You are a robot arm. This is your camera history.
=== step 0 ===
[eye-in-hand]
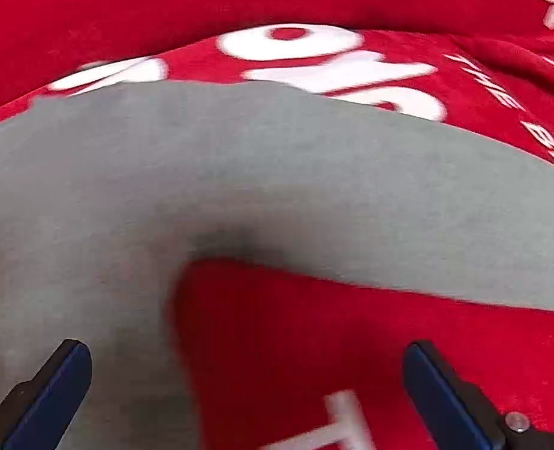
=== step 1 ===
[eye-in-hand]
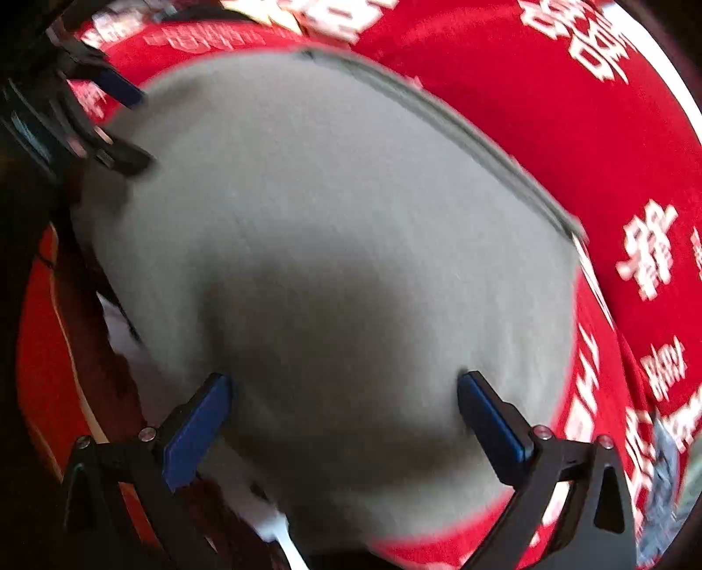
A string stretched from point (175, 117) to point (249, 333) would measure fourteen centimetres.
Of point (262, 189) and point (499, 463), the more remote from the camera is point (262, 189).
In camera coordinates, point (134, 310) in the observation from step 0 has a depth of sixteen centimetres.
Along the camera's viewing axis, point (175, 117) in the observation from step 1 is eleven centimetres out.
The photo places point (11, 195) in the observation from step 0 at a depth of twenty-one centimetres.
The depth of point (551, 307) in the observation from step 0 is fifteen centimetres.
